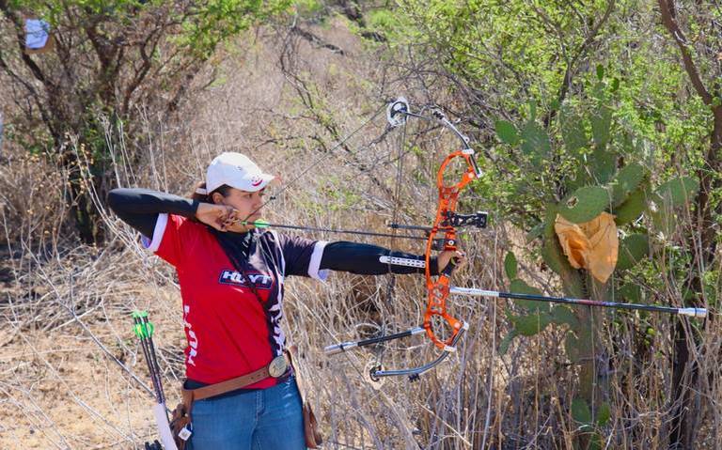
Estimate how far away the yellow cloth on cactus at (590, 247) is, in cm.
808.6
